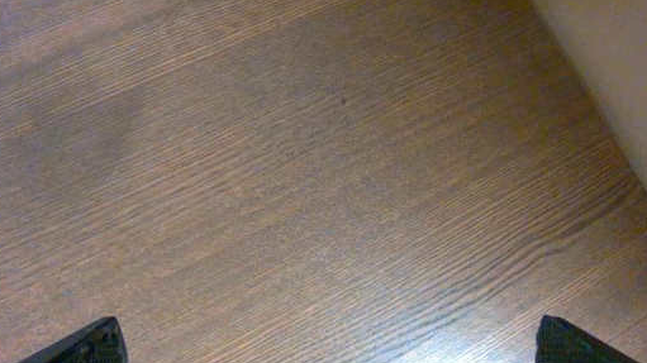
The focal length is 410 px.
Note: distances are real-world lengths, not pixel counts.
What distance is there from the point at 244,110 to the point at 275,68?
4.4cm

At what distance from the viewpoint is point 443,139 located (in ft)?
1.128

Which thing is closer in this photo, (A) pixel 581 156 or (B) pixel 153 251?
(B) pixel 153 251

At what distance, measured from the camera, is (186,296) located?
289 mm

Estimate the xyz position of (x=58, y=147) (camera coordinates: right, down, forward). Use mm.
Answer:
(-195, -25, 300)

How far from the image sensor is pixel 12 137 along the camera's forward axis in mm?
297

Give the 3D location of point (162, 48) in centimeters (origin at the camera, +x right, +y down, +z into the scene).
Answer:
(-12.8, -10.6, 32.8)

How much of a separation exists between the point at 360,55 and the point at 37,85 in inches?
9.96

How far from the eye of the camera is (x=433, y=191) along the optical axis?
0.332 m

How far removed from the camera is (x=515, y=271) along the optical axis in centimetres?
32.6

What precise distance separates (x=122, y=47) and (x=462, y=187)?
0.295m

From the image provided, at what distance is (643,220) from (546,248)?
0.099m

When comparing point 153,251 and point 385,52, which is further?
point 385,52

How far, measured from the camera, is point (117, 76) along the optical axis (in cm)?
31.8

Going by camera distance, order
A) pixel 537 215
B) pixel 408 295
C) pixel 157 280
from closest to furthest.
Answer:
pixel 157 280, pixel 408 295, pixel 537 215

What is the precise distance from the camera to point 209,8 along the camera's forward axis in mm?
341

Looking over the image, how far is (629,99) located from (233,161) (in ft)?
1.091

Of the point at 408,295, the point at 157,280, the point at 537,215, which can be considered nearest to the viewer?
the point at 157,280

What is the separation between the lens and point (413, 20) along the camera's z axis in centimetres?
36.6

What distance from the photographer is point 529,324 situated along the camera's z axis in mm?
318

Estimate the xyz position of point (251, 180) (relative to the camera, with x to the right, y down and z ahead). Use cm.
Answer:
(-5.5, -0.1, 31.4)

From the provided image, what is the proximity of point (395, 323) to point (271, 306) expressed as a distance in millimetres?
93
